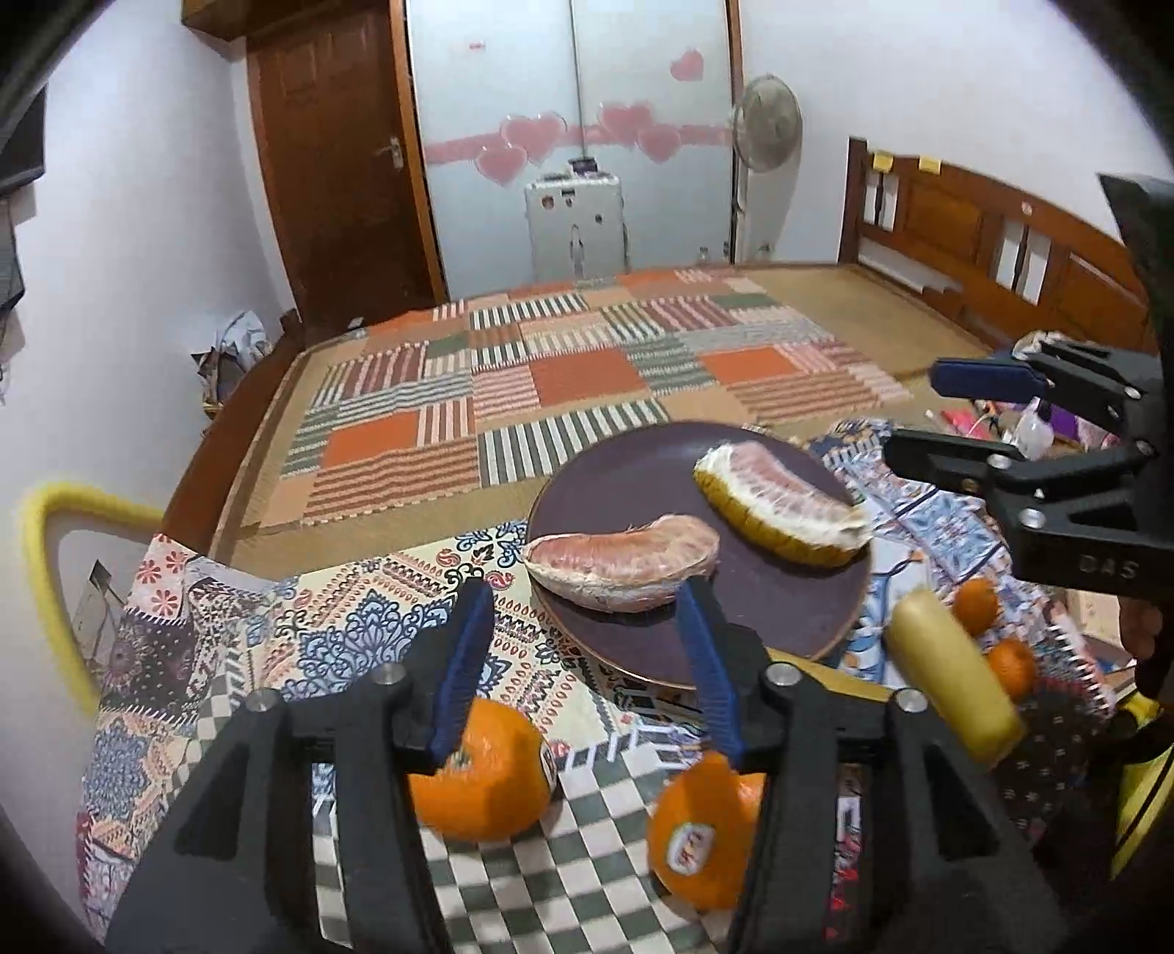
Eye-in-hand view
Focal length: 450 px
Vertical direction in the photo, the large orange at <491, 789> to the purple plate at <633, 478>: up.
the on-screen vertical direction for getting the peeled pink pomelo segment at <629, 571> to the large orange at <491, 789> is down
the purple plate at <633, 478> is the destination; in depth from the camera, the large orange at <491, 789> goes farther
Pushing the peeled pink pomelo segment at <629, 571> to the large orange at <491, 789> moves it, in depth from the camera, closer
